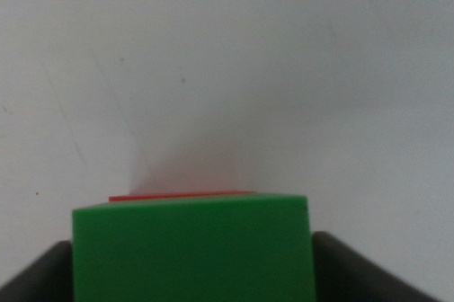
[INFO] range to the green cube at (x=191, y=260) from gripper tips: 0.038 m
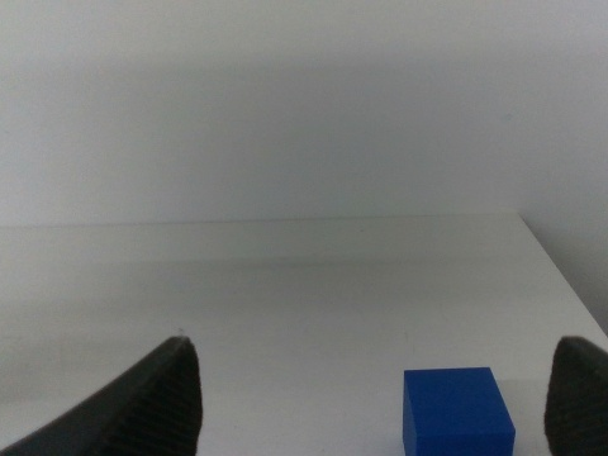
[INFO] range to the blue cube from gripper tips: 0.209 m
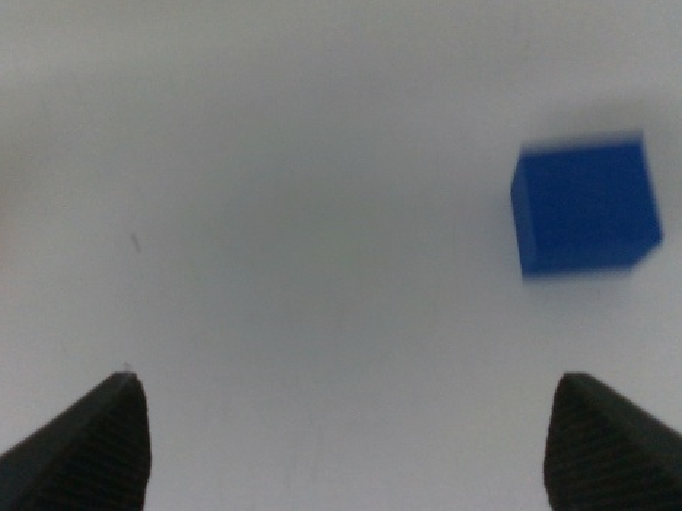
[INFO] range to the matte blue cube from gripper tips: 0.205 m
